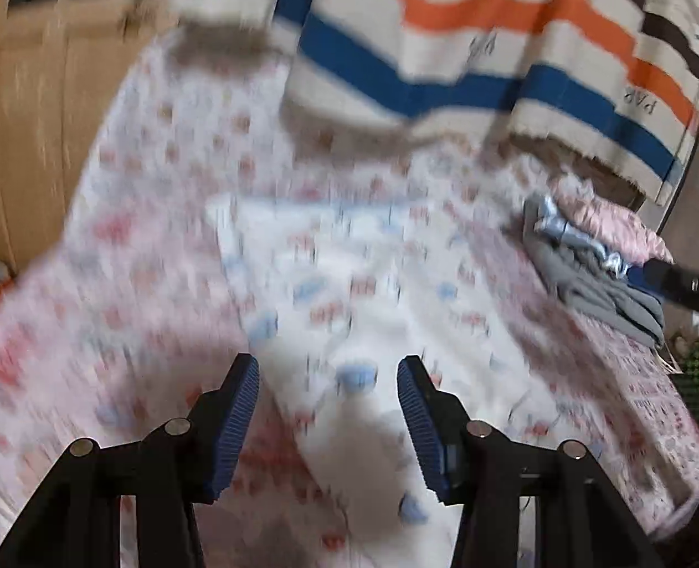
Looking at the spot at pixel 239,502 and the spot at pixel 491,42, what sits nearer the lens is the spot at pixel 239,502.
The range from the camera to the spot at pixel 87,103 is 529 millimeters.
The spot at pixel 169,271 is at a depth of 233 millimeters.
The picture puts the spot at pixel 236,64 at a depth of 395 millimeters.
